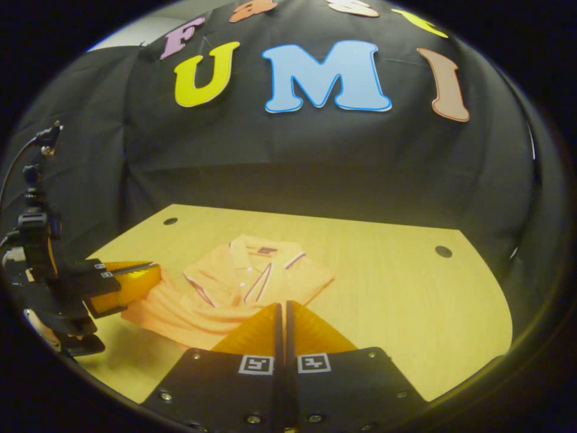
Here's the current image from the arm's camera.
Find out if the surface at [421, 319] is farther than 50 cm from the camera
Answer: No.
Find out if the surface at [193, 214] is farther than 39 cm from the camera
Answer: Yes.
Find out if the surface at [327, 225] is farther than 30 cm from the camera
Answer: Yes.
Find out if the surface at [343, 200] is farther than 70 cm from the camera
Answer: No.
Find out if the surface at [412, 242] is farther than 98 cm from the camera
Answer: No.
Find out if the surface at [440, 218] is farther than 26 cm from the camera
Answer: Yes.
